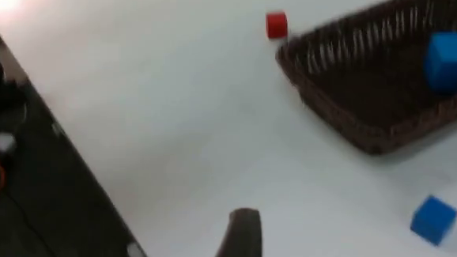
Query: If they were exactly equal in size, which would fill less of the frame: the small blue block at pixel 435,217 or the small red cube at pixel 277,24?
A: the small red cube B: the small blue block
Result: A
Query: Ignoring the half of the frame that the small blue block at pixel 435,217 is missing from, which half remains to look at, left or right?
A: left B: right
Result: B
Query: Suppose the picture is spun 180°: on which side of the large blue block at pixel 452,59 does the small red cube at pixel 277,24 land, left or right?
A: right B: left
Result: A
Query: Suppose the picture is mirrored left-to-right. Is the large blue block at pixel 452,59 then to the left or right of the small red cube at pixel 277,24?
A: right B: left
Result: B
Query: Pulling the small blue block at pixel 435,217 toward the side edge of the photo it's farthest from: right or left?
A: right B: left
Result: B
